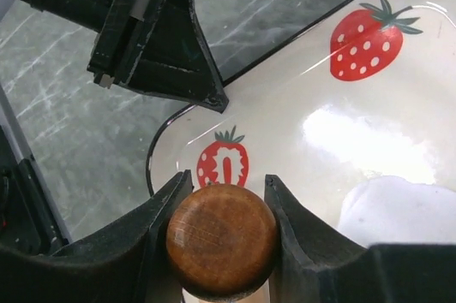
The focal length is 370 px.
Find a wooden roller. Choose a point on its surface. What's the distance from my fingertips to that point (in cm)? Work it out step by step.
Where the fingertips would meet: pixel (228, 182), depth ≈ 14.9 cm
Wooden roller: pixel (222, 235), depth ≈ 9.0 cm
Ahead = object depth − fingertip depth = 9.0 − 14.9 = -5.9 cm
Right of the fingertips ≈ 0.1 cm
Down from the fingertips ≈ 0.6 cm
Total distance = √(ahead² + right² + down²) = √((-5.9)² + 0.1² + 0.6²) = 5.9 cm
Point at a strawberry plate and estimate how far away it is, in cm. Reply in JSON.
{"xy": [414, 108], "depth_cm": 22.8}
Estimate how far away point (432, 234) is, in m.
0.207
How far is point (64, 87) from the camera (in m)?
0.415
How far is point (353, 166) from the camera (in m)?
0.238
